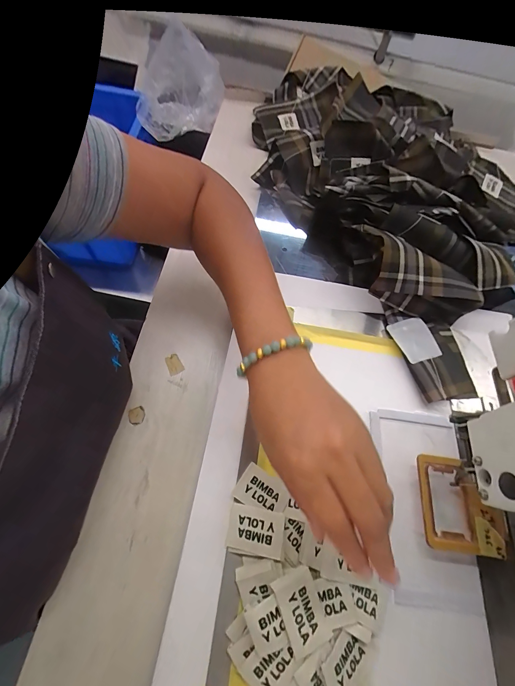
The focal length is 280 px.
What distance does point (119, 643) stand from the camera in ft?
0.773

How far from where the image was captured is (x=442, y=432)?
1.062ft

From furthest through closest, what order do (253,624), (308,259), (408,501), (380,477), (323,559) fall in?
(308,259) → (408,501) → (323,559) → (253,624) → (380,477)

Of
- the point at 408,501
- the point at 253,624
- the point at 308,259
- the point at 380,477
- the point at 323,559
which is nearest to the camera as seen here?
the point at 380,477

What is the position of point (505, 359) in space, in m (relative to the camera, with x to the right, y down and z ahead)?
(0.193, 0.013, 0.222)

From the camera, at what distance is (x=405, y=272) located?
345mm

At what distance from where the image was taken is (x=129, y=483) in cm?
28.6

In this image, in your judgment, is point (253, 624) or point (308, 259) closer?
point (253, 624)

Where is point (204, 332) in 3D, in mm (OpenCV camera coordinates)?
(-70, -14, 372)

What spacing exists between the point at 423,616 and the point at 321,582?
0.332ft

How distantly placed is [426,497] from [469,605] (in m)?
0.093

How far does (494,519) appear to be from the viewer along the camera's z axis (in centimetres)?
27.0

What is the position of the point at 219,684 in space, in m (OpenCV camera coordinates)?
(-0.029, 0.263, 0.218)

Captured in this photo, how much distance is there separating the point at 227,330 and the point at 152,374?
0.351 ft

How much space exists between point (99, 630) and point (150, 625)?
0.043m

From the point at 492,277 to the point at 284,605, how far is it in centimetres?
44.8

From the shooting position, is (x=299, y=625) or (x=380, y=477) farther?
(x=299, y=625)

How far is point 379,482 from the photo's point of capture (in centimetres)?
17.6

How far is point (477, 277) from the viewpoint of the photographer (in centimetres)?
38.7

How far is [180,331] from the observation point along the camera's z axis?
0.367 meters

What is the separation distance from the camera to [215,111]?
62.2 cm

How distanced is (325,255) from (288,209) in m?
0.094

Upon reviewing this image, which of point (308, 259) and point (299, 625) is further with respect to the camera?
point (308, 259)
